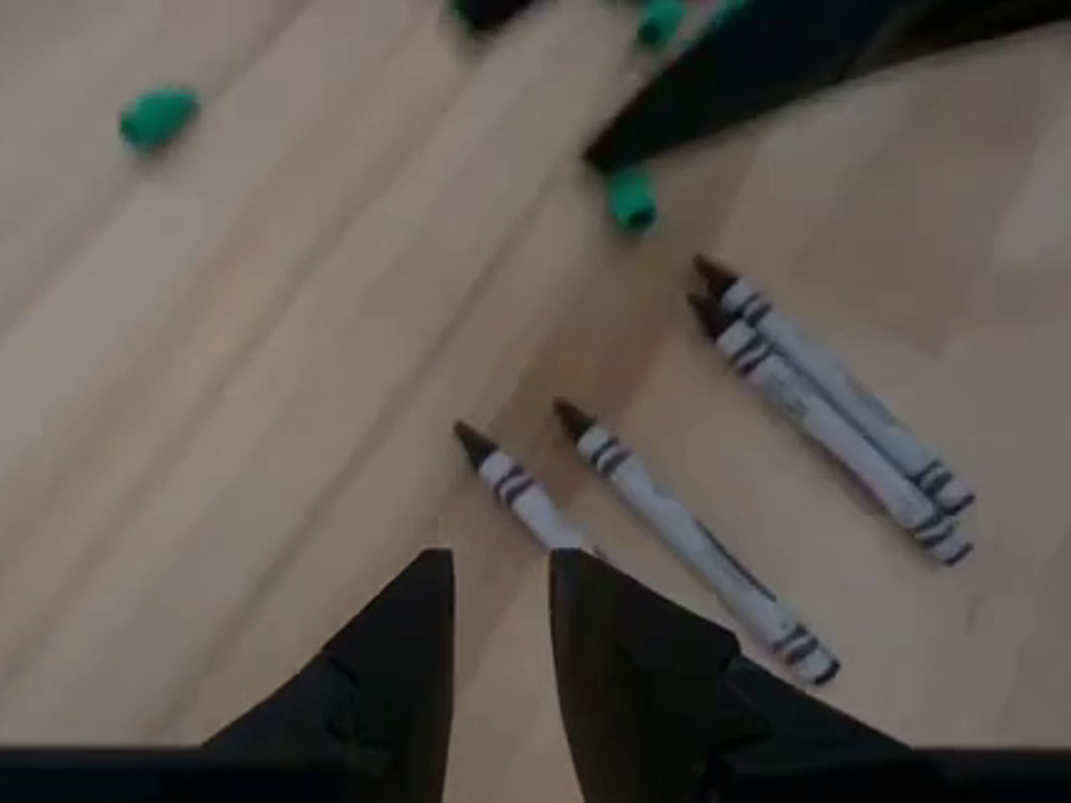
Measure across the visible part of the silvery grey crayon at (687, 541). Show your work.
True size ≈ 8.9 cm
Endpoints: (556, 410), (826, 680)
Size in pixels = √((826 − 556)² + (680 − 410)²) = 382 px
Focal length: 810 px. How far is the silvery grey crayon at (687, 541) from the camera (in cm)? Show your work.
Depth = focal length × true size ÷ size in pixels = 810 × 8.9 ÷ 382 = 18.9 cm
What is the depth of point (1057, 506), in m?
0.20
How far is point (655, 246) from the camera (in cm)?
21.9
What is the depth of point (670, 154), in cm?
9.8
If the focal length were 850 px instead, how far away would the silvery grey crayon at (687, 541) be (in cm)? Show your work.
Depth = focal length × true size ÷ size in pixels = 850 × 8.9 ÷ 382 = 19.8 cm
